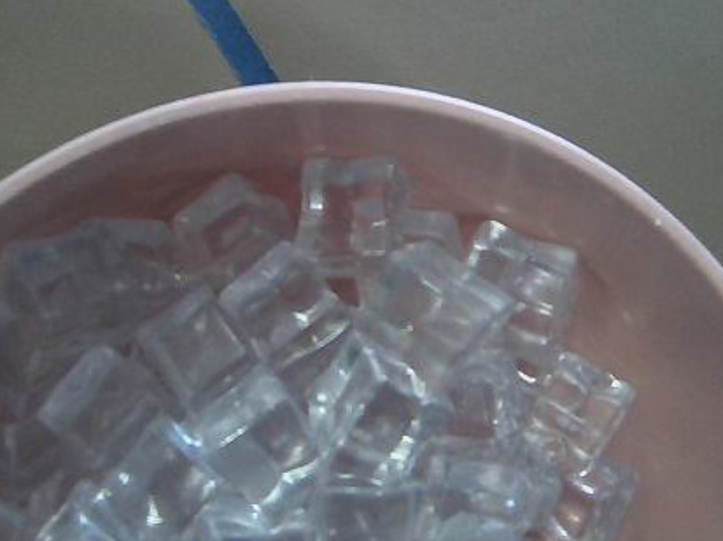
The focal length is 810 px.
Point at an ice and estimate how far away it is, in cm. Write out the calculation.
Position in the image: (354, 198)
Opposite edges: (346, 278), (356, 159)
Size in the image = √((356 - 346)² + (278 - 159)²) = 119 px
True size ≈ 2.7 cm
Depth = focal length × true size / size in the image = 810 × 2.7 / 119 = 18.4 cm
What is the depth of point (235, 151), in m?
0.174
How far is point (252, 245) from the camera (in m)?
0.190
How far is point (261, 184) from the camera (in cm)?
19.3
